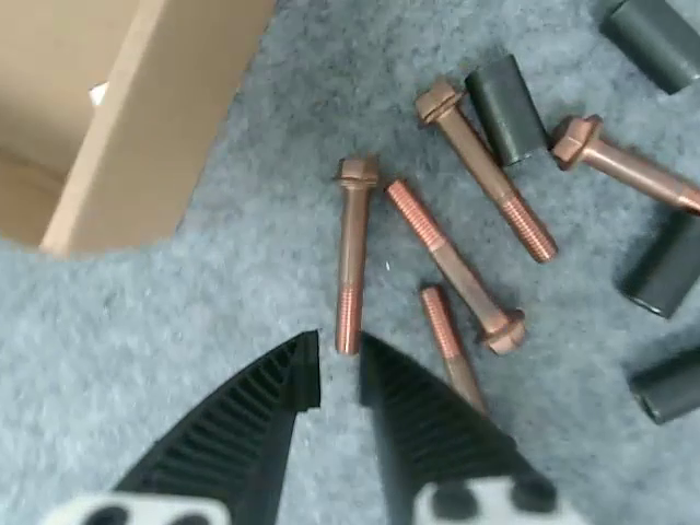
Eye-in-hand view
Query: The spot at (194, 427) — depth?
Result: about 94 millimeters
Query: How far is the spot at (322, 341) from where the picture was taken?
Result: about 201 millimeters
Query: Give me the range from the camera to the spot at (666, 331).
Result: about 184 millimeters
Query: Is the neighbour bolt at pixel (450, 264) nearer to the camera than the spot at (94, 177), or the other way round?
Result: the spot at (94, 177)
Query: What distance separates the spot at (408, 70) from the camera?
Result: about 185 millimeters
Query: Could you work out the distance between the neighbour bolt at pixel (450, 264) and the spot at (408, 70)?
Result: about 74 millimeters
Query: What's the distance to the spot at (649, 245) from the camera position?
Result: about 181 millimeters
